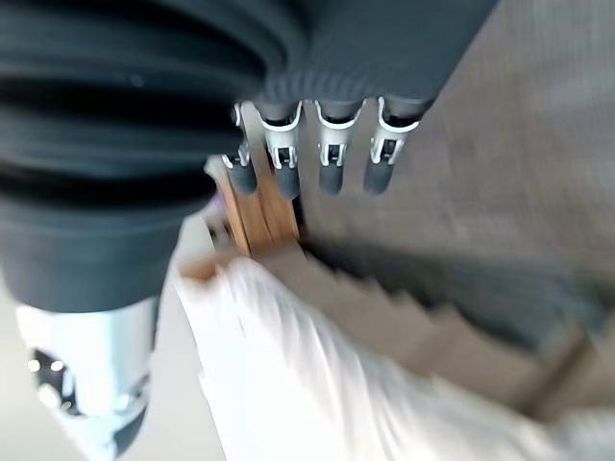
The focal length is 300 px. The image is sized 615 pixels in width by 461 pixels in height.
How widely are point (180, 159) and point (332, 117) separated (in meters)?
0.09

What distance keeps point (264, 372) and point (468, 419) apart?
0.43m

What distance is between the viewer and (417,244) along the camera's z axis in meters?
0.90

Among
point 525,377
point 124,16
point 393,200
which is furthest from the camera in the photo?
point 393,200

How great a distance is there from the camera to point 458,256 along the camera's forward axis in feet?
2.56

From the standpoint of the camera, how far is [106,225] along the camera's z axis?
0.06 meters

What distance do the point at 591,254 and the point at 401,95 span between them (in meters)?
0.65

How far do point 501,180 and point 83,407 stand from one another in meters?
0.75

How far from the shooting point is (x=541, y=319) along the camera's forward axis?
632 millimetres

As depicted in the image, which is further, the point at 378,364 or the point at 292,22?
the point at 378,364

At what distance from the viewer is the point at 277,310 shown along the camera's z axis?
807 millimetres

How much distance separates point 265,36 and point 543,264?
0.74 meters

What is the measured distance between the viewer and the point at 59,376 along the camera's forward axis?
90 millimetres

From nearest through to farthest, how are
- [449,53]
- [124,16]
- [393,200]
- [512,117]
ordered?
[124,16]
[449,53]
[512,117]
[393,200]

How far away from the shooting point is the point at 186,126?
61 mm

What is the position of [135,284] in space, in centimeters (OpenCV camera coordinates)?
(-4.2, 1.0, 8.1)

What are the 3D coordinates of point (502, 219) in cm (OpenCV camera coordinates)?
(44.9, -5.9, 64.8)

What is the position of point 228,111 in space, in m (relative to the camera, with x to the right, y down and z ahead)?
(-0.015, -0.031, 0.069)

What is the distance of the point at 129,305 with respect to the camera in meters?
0.08

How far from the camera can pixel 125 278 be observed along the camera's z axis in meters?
0.08

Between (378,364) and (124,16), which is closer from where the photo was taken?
(124,16)

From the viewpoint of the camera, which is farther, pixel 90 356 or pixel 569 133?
pixel 569 133

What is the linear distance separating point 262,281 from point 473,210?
0.60 m
